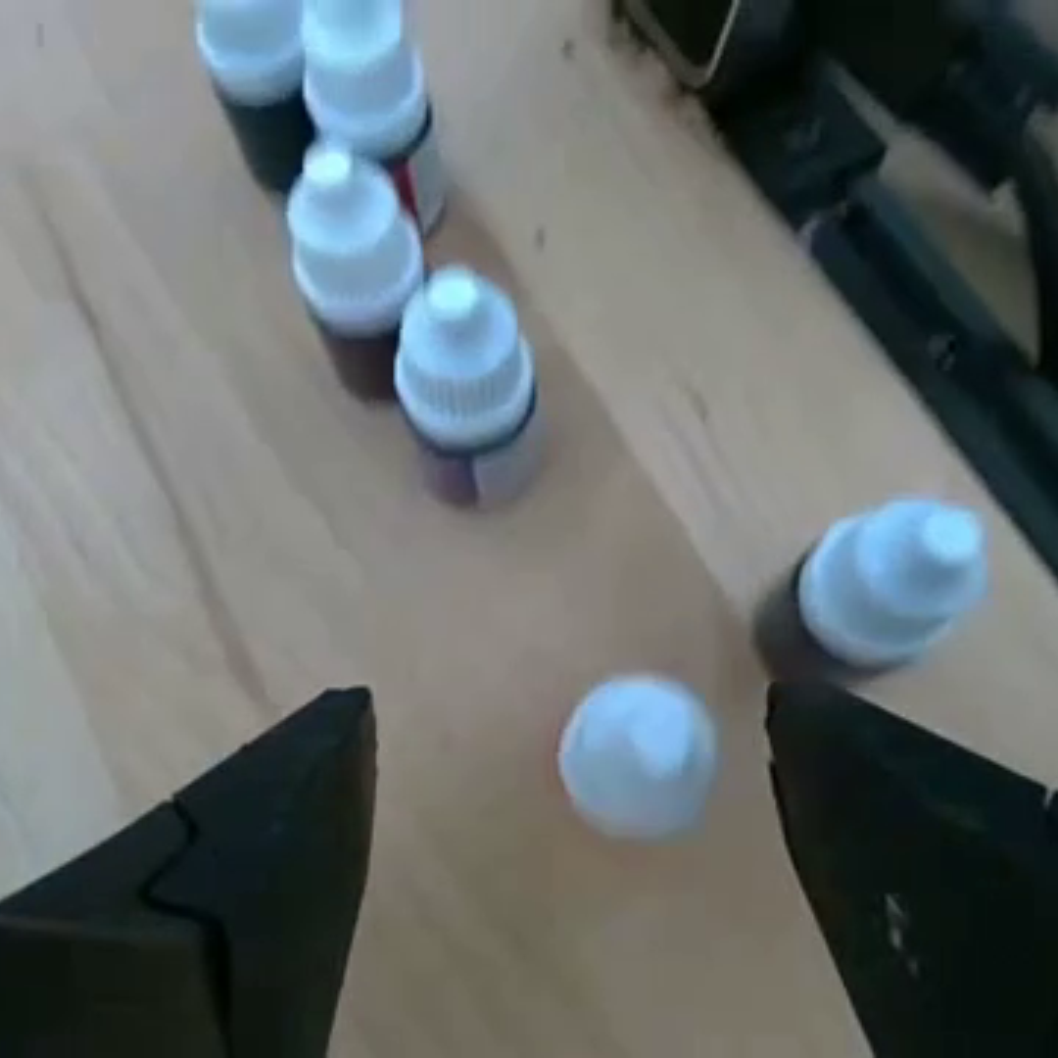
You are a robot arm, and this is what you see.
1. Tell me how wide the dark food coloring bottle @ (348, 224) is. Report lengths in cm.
1.6 cm
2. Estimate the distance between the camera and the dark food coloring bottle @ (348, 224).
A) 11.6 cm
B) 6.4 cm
A
